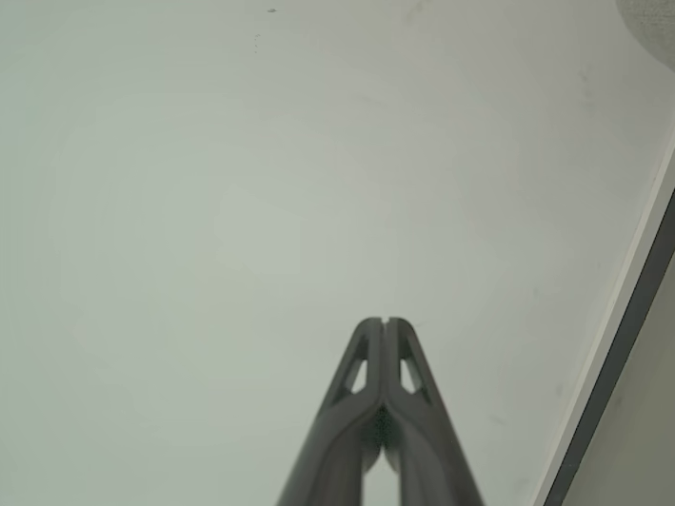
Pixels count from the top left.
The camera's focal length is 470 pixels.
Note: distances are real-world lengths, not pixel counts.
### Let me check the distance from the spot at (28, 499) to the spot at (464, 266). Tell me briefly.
Straight line: 0.850 metres.

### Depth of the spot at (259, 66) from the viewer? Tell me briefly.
Roughly 0.529 metres from the viewpoint.

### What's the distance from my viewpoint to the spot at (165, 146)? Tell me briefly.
Somewhere near 0.573 metres.

